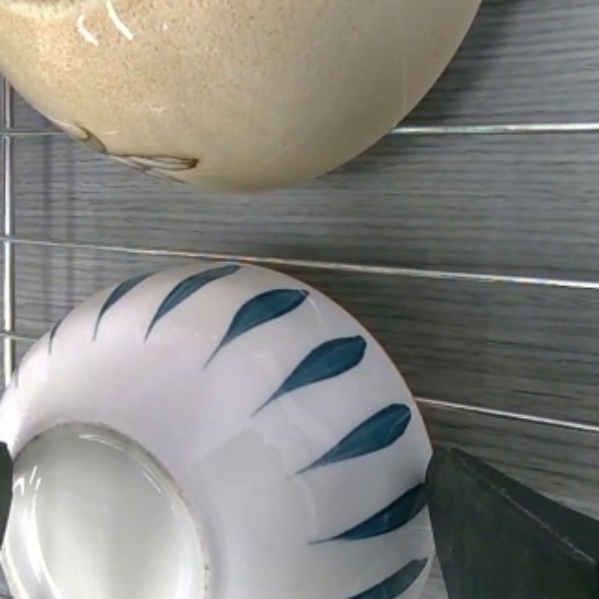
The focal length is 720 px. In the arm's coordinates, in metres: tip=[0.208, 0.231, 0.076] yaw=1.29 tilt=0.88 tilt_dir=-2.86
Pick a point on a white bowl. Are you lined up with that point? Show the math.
White bowl: at (220, 535)
Going straight down, the gripper lands at: (215, 463)
Gap right in the picture ~ 0.012 m
Gap up in the picture ~ -0.007 m
Picture right, in the arm's axes = (cos(yaw), sin(yaw)) = (cos(1.29), sin(1.29)) = (0.277, 0.961)
Picture up, in the arm's axes = (-sin(yaw), cos(yaw)) = (-0.961, 0.277)
Move = gap right * picture right + gap up * picture up = 0.012 * (0.277, 0.961) + (-0.007) * (-0.961, 0.277) = (0.010, 0.010) m
Target = tip + move = (0.208, 0.231) + (0.010, 0.010) = (0.218, 0.241) m
Length of the move = sqrt(0.010**2 + 0.010**2) = 0.014 m
Lined up (within 0.02 m)? 0.014 < 0.02, so yes
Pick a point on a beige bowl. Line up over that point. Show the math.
Beige bowl: at (240, 63)
Going straight down, the gripper lands at: (215, 463)
Gap right in the picture ~ 0.014 m
Gap up in the picture ~ 0.073 m
Picture right, in the arm's axes = (cos(yaw), sin(yaw)) = (cos(1.29), sin(1.29)) = (0.277, 0.961)
Picture up, in the arm's axes = (-sin(yaw), cos(yaw)) = (-0.961, 0.277)
Move = gap right * picture right + gap up * picture up = 0.014 * (0.277, 0.961) + 0.073 * (-0.961, 0.277) = (-0.066, 0.034) m
Target = tip + move = (0.208, 0.231) + (-0.066, 0.034) = (0.142, 0.265) m
Length of the move = sqrt((-0.066)**2 + 0.034**2) = 0.074 m
Lined up already (within 0.02 m)? 0.074 >= 0.02, so no
